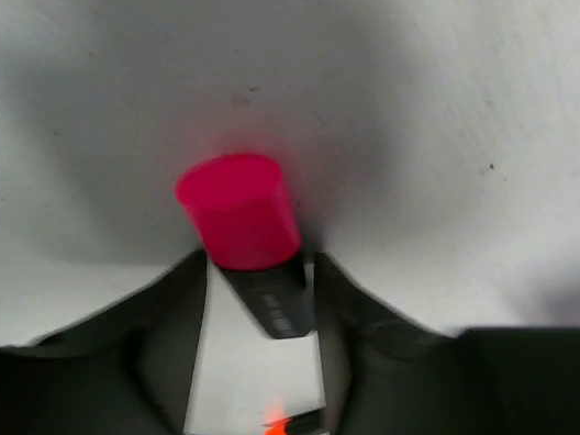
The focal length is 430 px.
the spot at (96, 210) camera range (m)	0.124
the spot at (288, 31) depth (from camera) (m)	0.083
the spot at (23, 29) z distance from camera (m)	0.078
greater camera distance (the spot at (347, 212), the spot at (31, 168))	spot at (347, 212)
